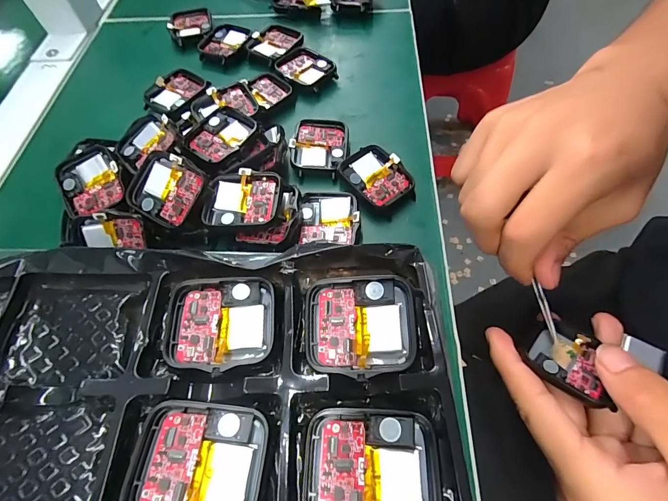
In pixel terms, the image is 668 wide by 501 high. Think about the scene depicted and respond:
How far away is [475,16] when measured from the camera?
632mm

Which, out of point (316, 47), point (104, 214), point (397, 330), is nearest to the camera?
point (397, 330)

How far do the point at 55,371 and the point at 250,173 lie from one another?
0.128 m

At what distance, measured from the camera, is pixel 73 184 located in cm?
22.1

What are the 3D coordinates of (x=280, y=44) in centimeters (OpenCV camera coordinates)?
(-4.5, -17.4, 30.7)

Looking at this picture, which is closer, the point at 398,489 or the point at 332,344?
the point at 398,489

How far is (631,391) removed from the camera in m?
0.161

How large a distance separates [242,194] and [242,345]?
0.094 metres

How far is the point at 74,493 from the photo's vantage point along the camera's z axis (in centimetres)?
11.8

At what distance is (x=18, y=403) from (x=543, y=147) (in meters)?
0.238

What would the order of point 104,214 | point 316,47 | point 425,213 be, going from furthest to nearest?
point 316,47 > point 425,213 > point 104,214

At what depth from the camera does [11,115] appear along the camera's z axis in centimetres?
29.0

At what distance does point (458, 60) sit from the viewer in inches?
28.29

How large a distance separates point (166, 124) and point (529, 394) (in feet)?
0.823

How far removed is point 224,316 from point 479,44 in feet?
2.478

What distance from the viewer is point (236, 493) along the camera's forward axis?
0.116 meters

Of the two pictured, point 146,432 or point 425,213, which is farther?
point 425,213

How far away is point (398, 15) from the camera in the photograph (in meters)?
0.331

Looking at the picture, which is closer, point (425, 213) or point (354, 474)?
point (354, 474)

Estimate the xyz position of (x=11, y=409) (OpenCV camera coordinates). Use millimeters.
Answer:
(-118, 58, 132)

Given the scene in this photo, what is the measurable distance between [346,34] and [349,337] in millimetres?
291

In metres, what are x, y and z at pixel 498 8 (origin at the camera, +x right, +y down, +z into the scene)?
(0.286, -0.421, 0.628)

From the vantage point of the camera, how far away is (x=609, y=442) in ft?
0.578
